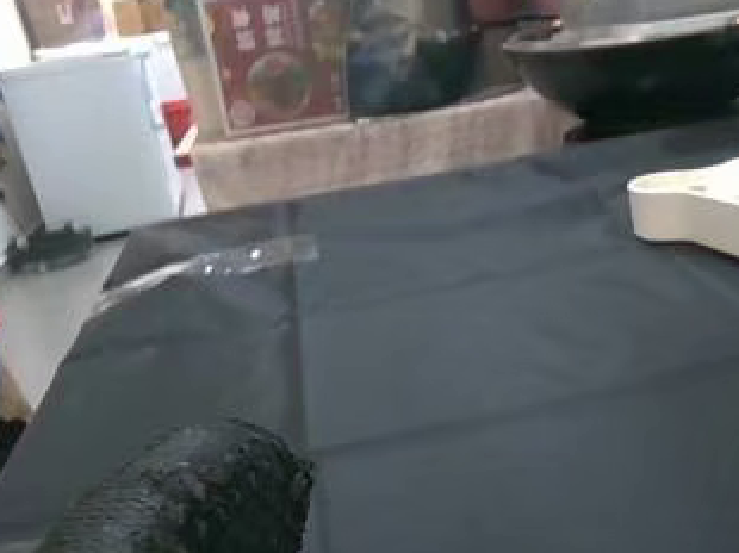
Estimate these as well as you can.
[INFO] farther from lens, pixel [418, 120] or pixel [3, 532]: Pixel [418, 120]
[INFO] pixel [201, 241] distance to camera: 34.0 in
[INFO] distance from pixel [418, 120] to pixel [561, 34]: 11.4 in
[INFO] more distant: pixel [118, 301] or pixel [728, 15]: Pixel [728, 15]
